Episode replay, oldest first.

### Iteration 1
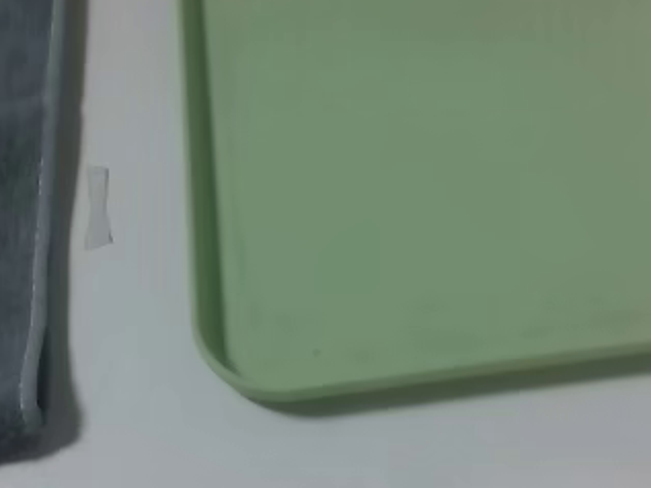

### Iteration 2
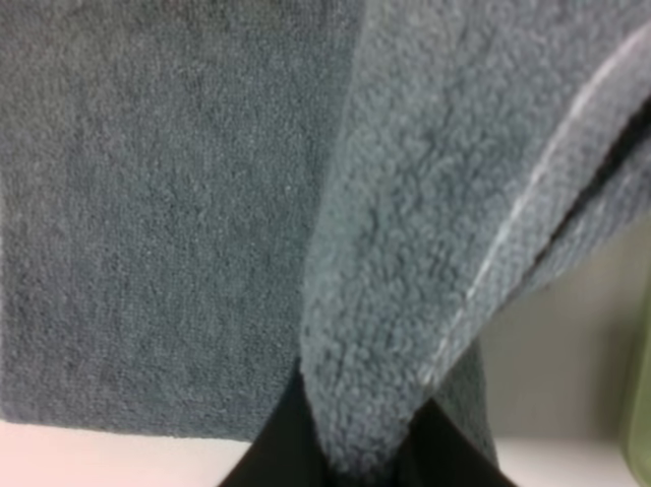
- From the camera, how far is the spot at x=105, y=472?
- It's roughly 25.7 cm from the lens.
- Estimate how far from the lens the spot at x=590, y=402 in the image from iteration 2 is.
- Roughly 25.4 cm.
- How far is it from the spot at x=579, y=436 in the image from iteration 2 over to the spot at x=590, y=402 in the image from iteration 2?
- Roughly 1.6 cm in a straight line.
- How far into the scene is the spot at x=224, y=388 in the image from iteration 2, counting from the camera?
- That's 22.6 cm.
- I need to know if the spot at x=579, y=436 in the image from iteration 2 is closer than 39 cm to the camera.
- Yes
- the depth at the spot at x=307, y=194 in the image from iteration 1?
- Somewhere near 47.6 cm.
